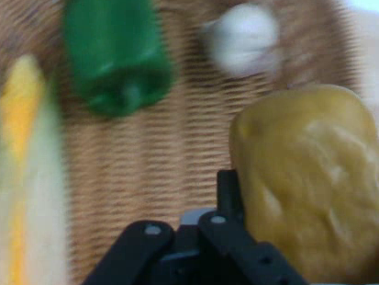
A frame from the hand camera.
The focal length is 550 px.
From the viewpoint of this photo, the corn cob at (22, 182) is 328mm away.
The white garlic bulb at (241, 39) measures 51mm across.
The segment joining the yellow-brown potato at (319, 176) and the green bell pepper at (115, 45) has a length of 217mm.
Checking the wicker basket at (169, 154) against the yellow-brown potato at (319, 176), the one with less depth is the yellow-brown potato.
